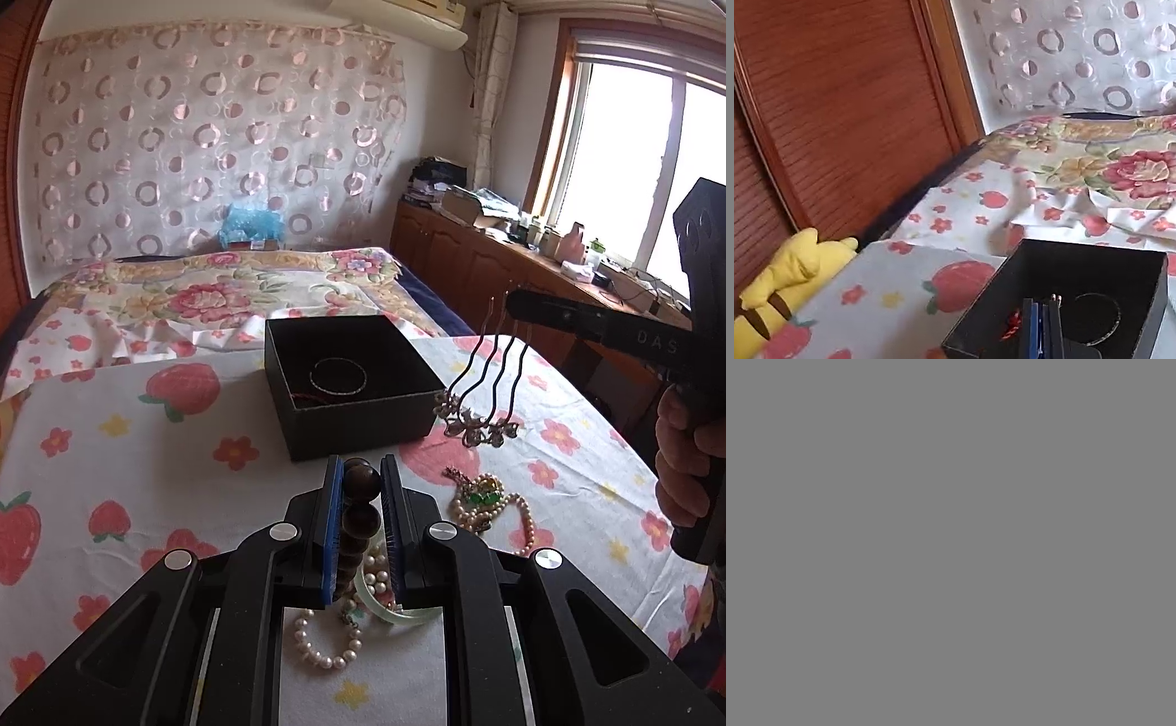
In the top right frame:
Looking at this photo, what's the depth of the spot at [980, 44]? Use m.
It's about 2.291 metres away.

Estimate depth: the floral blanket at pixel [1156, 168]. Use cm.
Somewhere near 100.9 centimetres.

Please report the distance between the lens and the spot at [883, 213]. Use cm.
117.8 centimetres.

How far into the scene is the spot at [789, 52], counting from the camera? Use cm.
Somewhere near 93.4 centimetres.

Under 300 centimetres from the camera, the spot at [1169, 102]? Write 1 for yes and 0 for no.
1

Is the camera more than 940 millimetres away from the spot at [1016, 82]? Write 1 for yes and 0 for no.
1

